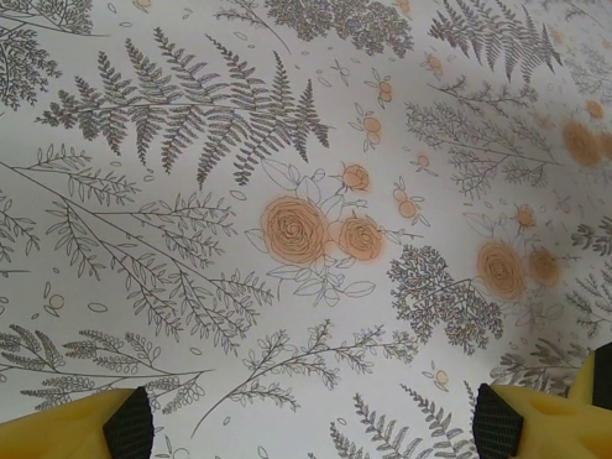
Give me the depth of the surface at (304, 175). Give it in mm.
281
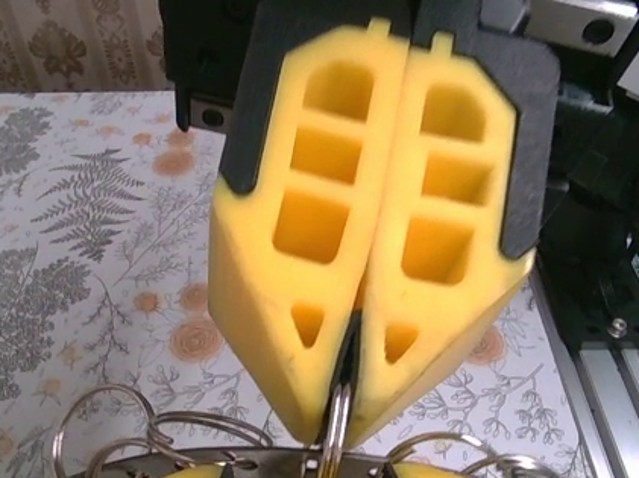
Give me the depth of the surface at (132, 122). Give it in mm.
627
